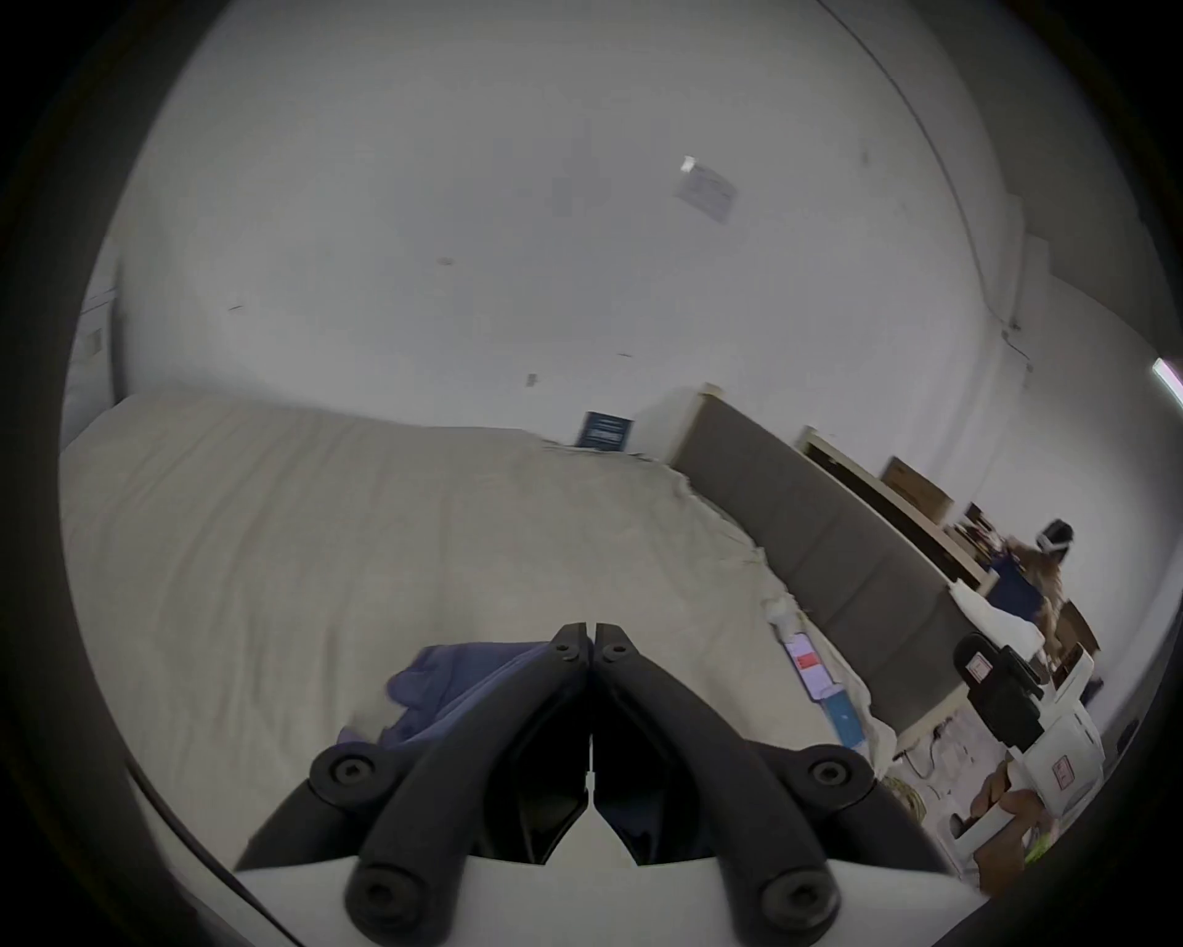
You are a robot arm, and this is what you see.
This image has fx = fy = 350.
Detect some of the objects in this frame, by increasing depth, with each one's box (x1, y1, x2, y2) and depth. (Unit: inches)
1. smartphone: [784, 633, 844, 702], 20.5 in
2. grey upholstered headboard: [672, 395, 974, 734], 28.1 in
3. blue box: [575, 412, 632, 451], 47.5 in

